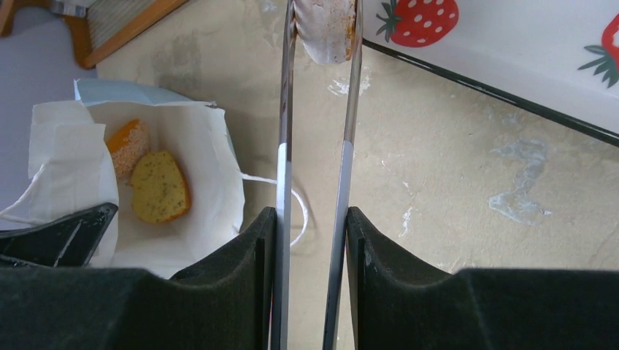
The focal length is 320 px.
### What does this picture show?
A gripper with two long metal fingers reaches over a worn tan surface, holding a light brownish item near a white tray with red fruit pictures, with an open white bag containing round, bread-like items on the left.

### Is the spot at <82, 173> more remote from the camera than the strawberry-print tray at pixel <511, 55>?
Yep.

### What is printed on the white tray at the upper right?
It has red strawberries with green leaves printed on it.

